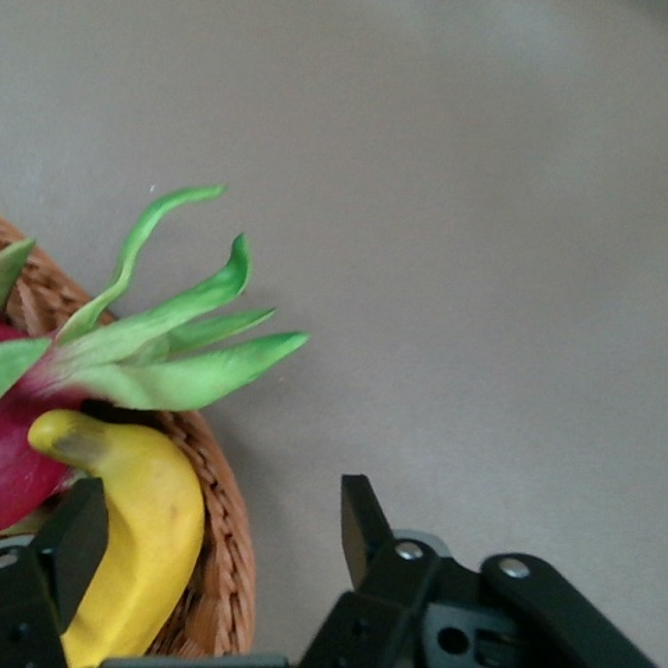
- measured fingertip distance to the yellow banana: 5.7 cm.
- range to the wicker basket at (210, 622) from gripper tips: 10.0 cm.
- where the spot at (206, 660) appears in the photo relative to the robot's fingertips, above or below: Below.
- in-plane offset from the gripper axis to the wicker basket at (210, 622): Left: 1.0 cm, then down: 7.5 cm.
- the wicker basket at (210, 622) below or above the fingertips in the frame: Below.
